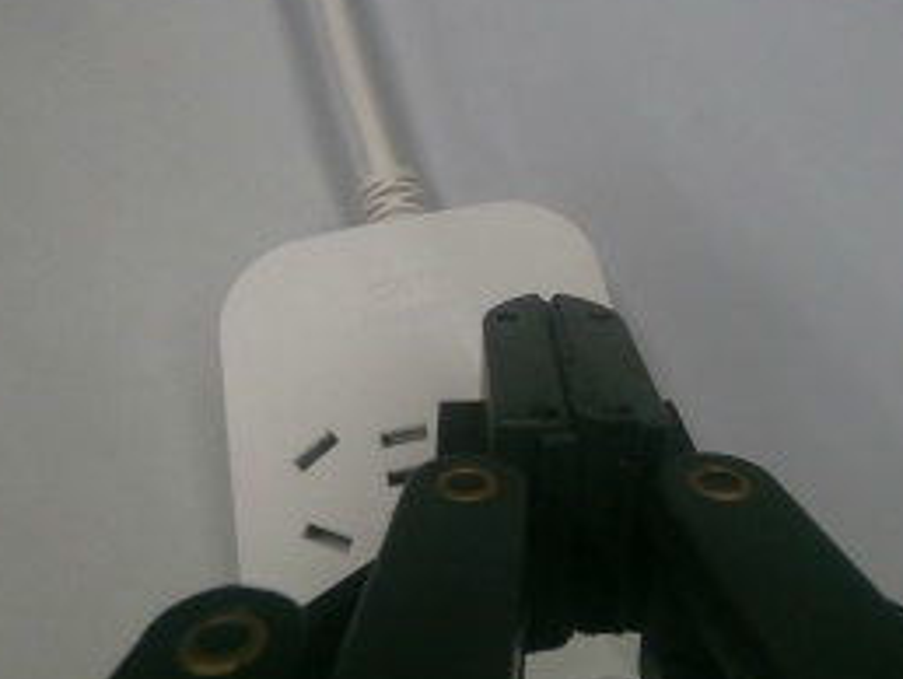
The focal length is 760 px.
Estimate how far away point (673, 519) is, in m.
0.064
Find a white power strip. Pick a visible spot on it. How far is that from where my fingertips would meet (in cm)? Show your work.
Where the fingertips would meet: pixel (524, 355), depth ≈ 11.2 cm
White power strip: pixel (348, 330), depth ≈ 12.9 cm
Ahead = object depth − fingertip depth = 12.9 − 11.2 = 1.7 cm
Right of the fingertips ≈ -2.8 cm
Down from the fingertips ≈ -0.3 cm
Straight-line distance = √(ahead² + right² + down²) = √(1.7² + (-2.8)² + (-0.3)²) = 3.3 cm
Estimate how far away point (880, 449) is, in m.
0.152
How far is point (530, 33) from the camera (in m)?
0.192
